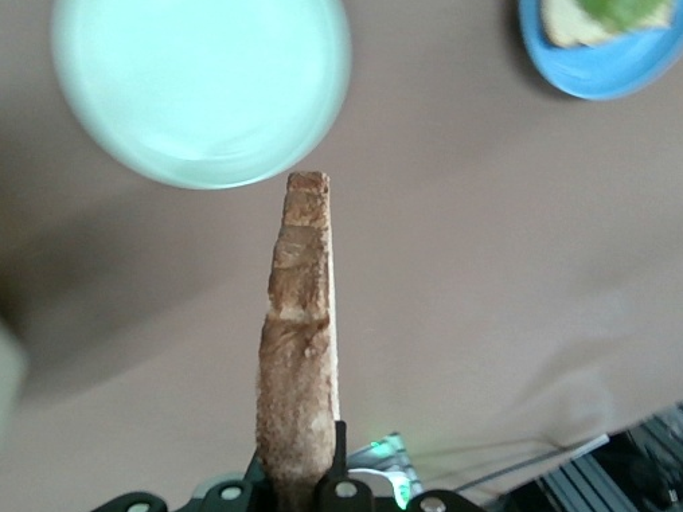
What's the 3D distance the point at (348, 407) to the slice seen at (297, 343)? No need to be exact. distance from the point at (348, 407) to the slice seen at (297, 343) is roughly 54 centimeters
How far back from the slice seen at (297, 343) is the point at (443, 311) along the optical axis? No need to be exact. With the slice seen at (297, 343) set to zero depth, the point at (443, 311) sits at 48 centimeters.
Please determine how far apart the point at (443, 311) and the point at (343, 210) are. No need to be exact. The point at (443, 311) and the point at (343, 210) are 19 centimeters apart.
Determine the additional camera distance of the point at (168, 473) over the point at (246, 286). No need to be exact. How much farther the point at (168, 473) is than the point at (246, 286) from the camera: 9 centimeters.
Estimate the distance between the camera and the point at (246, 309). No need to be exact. The point at (246, 309) sits 52 centimeters from the camera.
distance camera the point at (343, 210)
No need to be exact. The point at (343, 210) is at a depth of 50 centimeters.
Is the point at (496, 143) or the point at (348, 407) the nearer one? Of the point at (348, 407) and the point at (496, 143), the one nearer the lens is the point at (496, 143).
